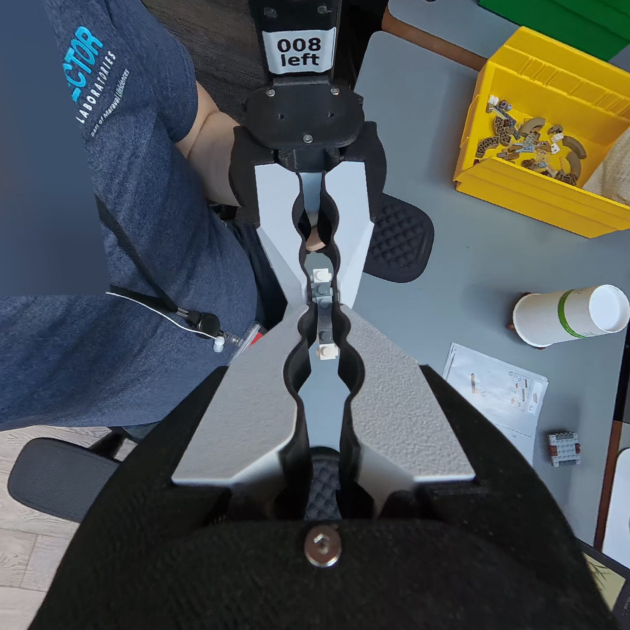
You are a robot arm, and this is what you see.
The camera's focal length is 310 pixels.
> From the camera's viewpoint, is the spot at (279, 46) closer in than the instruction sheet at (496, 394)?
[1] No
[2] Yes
2
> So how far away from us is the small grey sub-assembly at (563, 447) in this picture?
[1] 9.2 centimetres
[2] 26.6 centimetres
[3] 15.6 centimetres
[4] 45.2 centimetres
4
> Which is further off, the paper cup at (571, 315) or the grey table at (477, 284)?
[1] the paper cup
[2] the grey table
2
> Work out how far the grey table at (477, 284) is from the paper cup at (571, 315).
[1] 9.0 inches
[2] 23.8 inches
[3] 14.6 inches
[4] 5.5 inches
4
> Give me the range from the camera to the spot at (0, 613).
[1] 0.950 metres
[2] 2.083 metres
1
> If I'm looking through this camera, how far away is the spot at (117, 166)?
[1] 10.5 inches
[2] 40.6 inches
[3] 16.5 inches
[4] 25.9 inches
1
